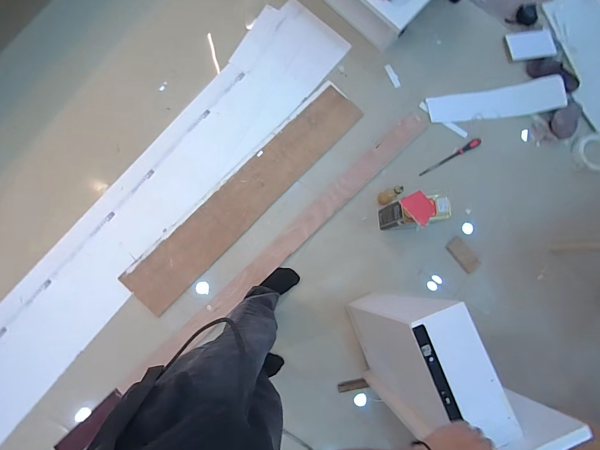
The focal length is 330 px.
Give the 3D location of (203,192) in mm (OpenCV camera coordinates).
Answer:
(-373, -126, 1272)

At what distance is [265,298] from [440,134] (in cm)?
100.4

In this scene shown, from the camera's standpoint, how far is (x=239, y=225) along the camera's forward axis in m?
1.270

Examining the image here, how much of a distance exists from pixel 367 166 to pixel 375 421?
949mm

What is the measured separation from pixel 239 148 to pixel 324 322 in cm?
75.7

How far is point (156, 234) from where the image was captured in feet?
4.057

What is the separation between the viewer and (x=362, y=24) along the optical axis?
1.415 m

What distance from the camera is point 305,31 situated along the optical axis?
141.5 cm

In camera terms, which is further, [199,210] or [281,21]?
[281,21]

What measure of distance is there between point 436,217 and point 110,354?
1258mm

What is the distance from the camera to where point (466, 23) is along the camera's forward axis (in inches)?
61.74

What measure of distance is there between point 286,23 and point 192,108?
0.554 metres

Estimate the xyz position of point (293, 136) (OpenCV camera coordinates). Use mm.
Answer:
(-25, -357, 1332)

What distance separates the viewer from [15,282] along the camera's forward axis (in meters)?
1.236

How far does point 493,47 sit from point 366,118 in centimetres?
73.8

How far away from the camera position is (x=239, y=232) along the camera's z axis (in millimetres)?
1271

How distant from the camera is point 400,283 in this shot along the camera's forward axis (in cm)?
136.8

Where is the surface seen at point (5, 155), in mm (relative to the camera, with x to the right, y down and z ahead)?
(-1125, -264, 1260)

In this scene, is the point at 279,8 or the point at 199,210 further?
the point at 279,8

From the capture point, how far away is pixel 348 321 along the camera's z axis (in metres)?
1.260
